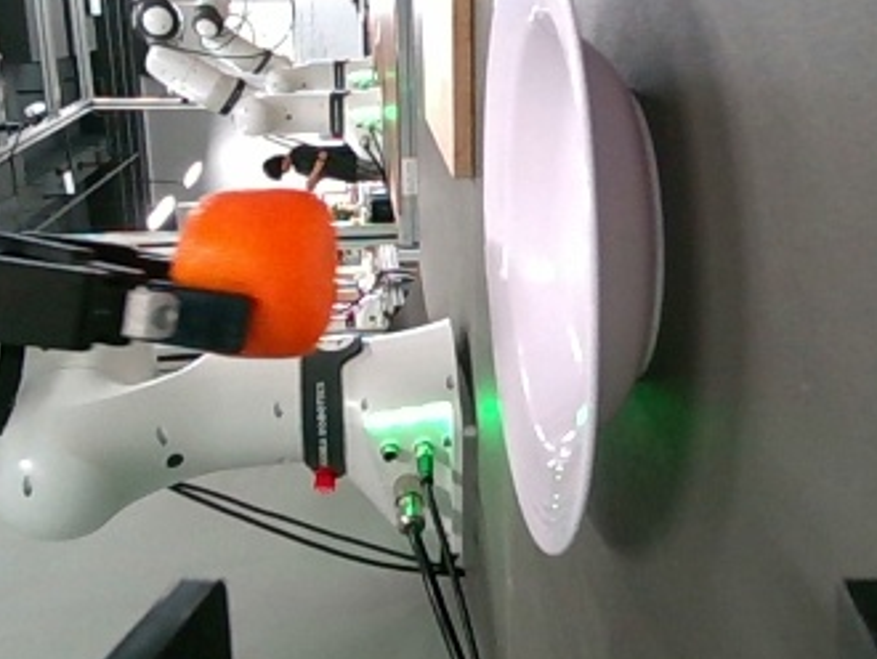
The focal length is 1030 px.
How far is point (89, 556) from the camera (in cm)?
101.9
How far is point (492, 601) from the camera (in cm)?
80.0
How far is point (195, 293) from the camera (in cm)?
36.7
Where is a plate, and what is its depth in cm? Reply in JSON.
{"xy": [551, 365], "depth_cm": 40.3}
